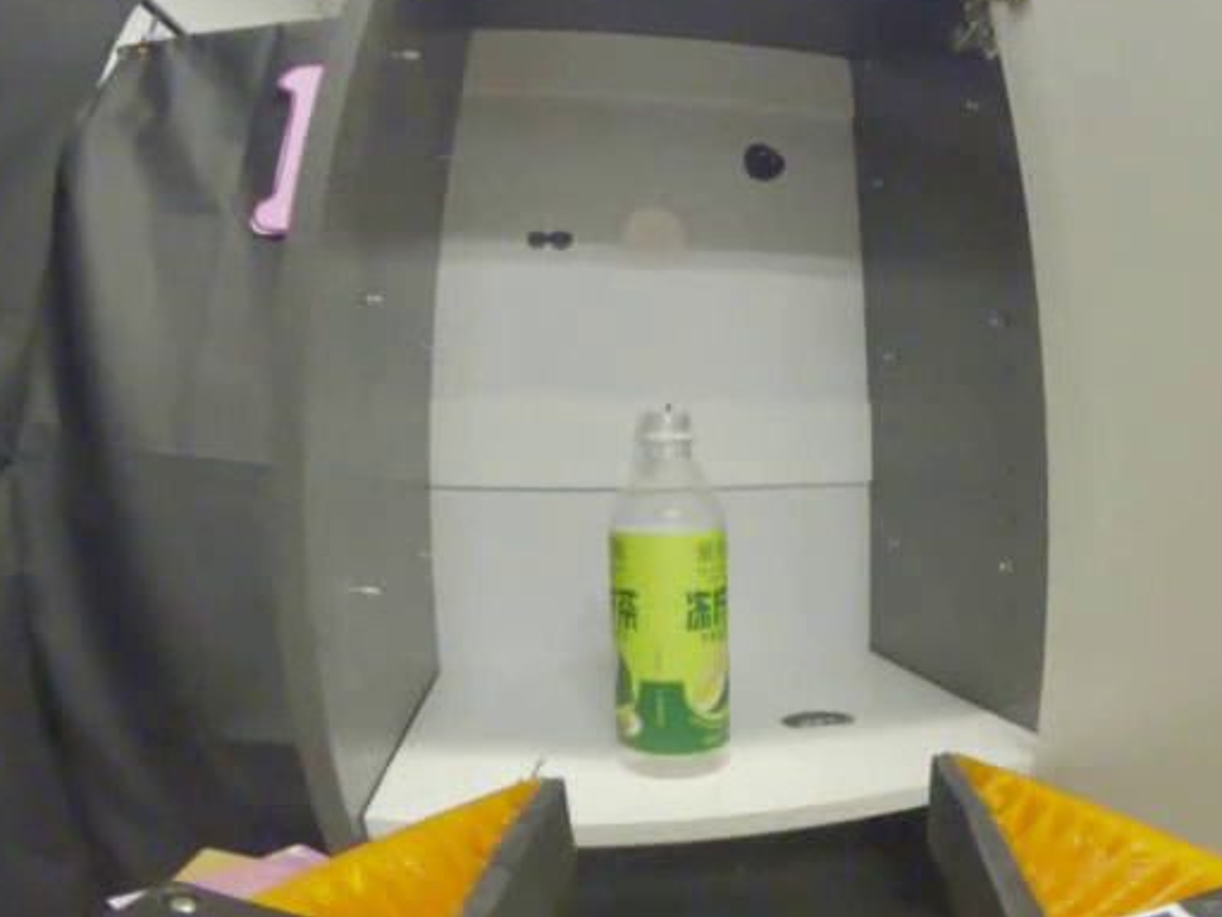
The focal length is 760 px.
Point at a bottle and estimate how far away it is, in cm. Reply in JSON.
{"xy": [664, 588], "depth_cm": 36.8}
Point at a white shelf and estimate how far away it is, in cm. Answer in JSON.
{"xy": [733, 786], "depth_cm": 35.4}
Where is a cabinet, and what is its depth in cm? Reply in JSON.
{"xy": [657, 316], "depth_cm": 64.1}
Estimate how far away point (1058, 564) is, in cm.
37.7
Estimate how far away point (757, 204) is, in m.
0.67
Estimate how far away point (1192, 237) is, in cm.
28.2
